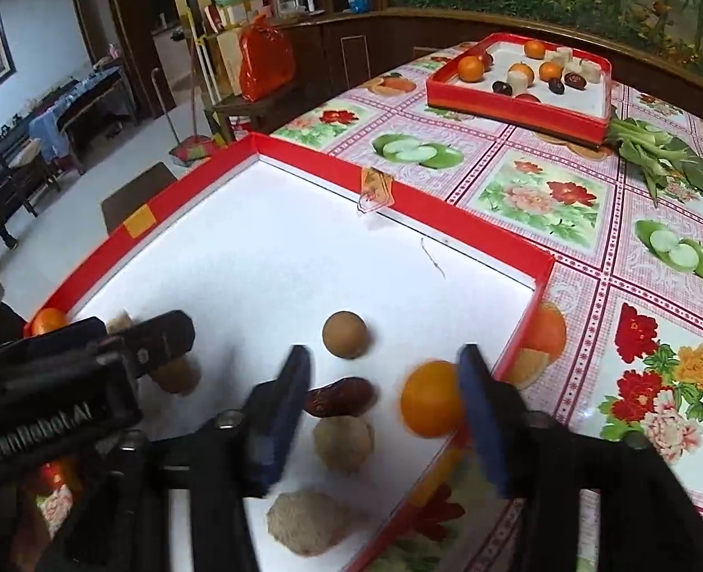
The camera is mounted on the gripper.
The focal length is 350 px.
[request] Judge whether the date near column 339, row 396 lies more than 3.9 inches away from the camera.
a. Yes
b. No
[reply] a. Yes
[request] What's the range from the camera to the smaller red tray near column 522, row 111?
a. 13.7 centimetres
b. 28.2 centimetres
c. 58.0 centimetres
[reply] b. 28.2 centimetres
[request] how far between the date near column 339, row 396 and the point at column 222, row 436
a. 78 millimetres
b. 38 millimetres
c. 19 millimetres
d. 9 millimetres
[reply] a. 78 millimetres
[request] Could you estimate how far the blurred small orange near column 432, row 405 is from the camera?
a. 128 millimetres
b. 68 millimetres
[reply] a. 128 millimetres
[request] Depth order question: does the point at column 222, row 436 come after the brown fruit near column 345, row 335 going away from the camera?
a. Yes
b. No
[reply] b. No
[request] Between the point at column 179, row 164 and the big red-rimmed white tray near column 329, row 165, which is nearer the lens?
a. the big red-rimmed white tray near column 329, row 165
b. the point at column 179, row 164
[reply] a. the big red-rimmed white tray near column 329, row 165
